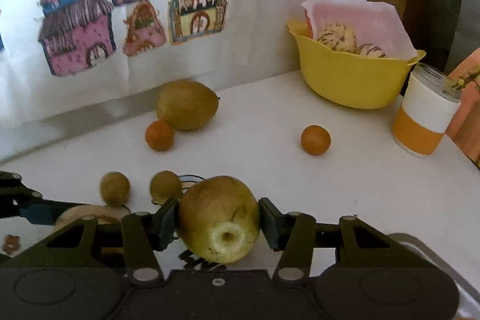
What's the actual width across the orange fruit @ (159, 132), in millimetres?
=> about 29 millimetres
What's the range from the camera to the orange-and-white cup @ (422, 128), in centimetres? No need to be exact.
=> about 23 centimetres
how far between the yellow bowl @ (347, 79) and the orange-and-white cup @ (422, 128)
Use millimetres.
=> about 120 millimetres
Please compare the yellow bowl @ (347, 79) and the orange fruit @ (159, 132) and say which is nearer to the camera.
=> the orange fruit
